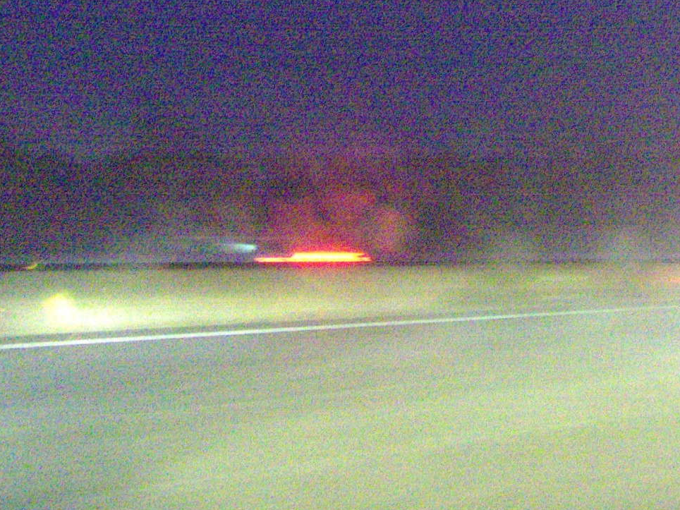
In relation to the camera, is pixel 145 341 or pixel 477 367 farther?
pixel 145 341

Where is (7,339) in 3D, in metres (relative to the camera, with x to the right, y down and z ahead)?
(-4.05, 0.99, 9.43)

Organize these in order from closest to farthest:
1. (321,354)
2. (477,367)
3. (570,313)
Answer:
1. (477,367)
2. (321,354)
3. (570,313)

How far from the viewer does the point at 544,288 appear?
13122mm

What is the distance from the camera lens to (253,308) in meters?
10.8

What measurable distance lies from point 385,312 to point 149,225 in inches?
1115

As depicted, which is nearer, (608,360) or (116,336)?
(608,360)

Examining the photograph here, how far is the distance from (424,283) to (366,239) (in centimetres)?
587

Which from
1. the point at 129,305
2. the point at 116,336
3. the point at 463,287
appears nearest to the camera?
the point at 116,336

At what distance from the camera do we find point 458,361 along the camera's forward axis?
7.93 meters

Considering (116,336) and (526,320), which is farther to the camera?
(526,320)

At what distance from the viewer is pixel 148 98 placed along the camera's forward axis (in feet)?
124

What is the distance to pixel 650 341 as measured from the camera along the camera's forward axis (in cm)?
877

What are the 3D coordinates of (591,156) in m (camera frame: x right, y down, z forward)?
(19.05, -7.18, 50.29)

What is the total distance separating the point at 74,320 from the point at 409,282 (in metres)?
5.10

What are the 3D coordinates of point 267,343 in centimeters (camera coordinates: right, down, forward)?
(-85, 104, 880)

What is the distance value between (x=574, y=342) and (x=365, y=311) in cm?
377

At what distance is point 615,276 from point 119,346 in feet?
32.0

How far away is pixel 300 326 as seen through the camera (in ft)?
34.2

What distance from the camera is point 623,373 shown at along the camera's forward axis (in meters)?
6.97

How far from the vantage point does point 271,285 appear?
36.4 feet

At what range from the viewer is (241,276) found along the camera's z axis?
11.0 meters

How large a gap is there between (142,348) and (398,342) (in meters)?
3.00
